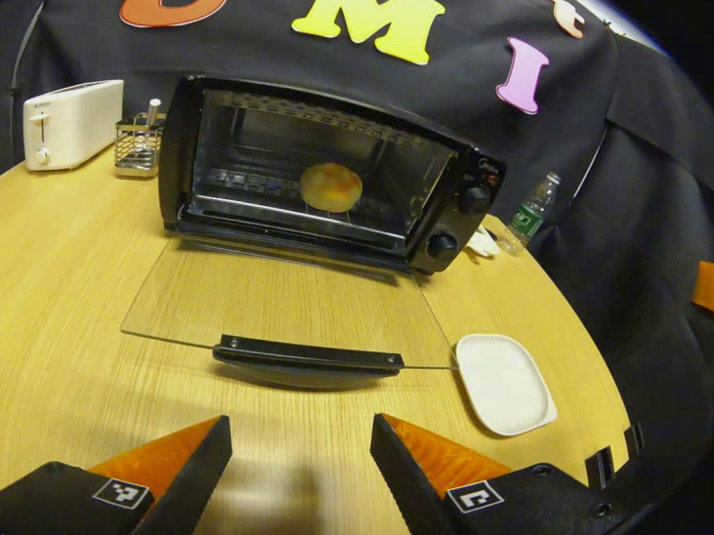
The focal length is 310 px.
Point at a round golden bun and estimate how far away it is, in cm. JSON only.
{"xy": [330, 186], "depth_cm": 29.1}
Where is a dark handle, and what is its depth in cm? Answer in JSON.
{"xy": [309, 357], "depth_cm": 19.7}
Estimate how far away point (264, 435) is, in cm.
18.0
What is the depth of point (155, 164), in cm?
37.5
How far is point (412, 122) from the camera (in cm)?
22.0
